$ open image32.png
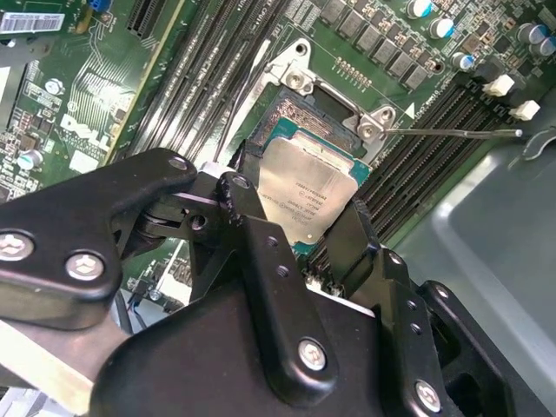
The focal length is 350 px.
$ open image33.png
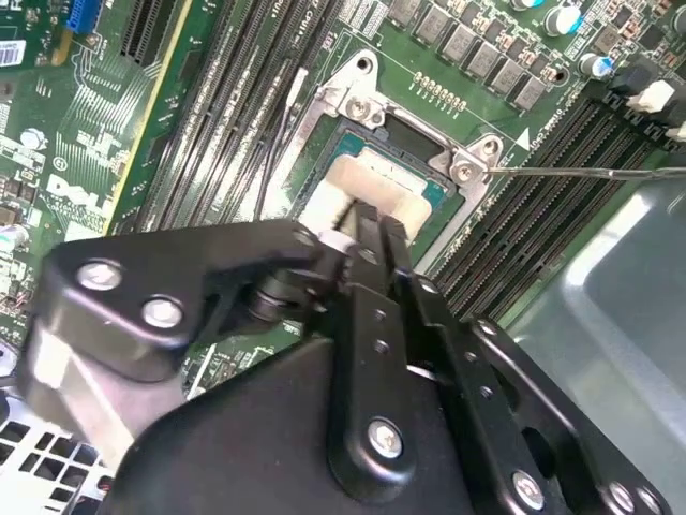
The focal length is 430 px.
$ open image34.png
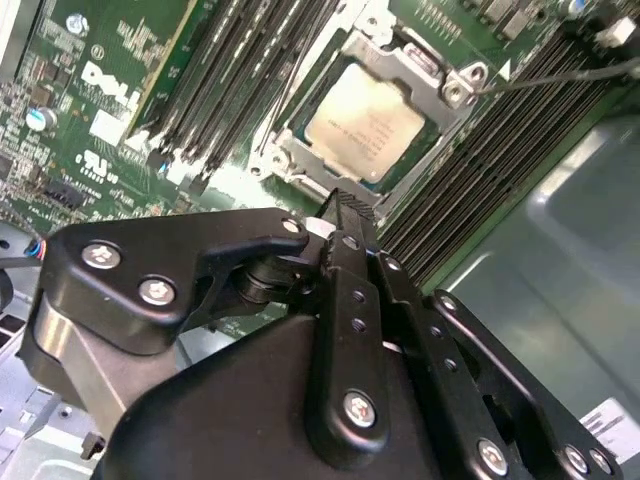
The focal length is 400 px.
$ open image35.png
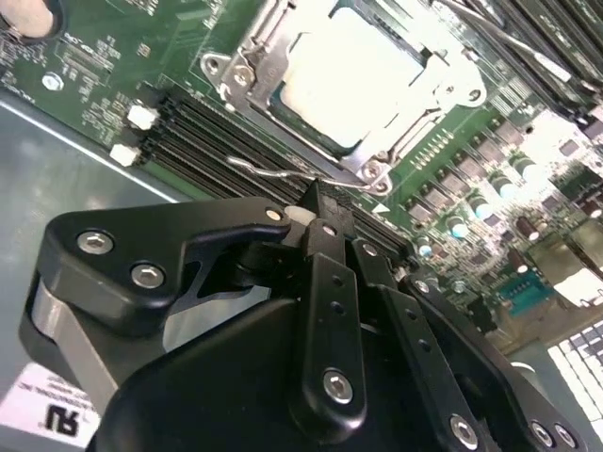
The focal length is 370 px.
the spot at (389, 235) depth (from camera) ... 0.197 meters
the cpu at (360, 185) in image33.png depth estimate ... 0.160 meters
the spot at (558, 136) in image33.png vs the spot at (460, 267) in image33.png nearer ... the spot at (558, 136) in image33.png
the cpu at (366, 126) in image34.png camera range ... 0.178 meters
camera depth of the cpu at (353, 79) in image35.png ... 0.148 meters
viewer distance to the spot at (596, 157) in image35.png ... 0.173 meters
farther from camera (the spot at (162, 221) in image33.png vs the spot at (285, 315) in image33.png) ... the spot at (162, 221) in image33.png
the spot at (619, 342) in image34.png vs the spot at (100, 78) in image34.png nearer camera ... the spot at (619, 342) in image34.png
